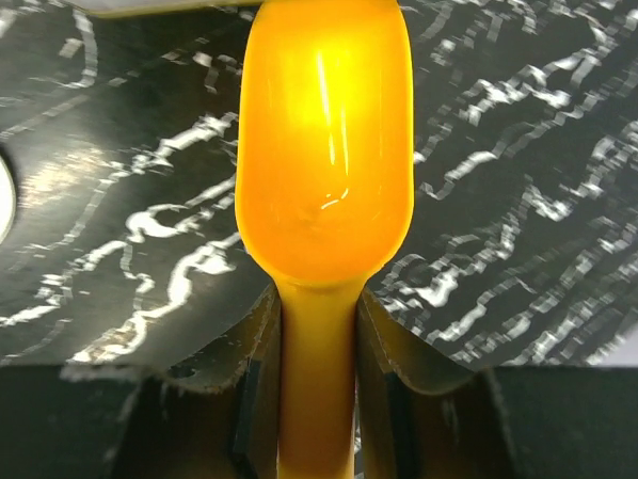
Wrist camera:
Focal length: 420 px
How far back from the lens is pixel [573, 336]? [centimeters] 47.9cm
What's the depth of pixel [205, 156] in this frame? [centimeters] 25.2cm
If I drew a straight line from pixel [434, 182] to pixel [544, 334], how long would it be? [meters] 0.250m
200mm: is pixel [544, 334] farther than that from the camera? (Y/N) Y
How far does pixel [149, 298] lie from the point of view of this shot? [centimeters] 26.4cm
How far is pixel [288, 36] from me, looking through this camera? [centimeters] 11.8cm
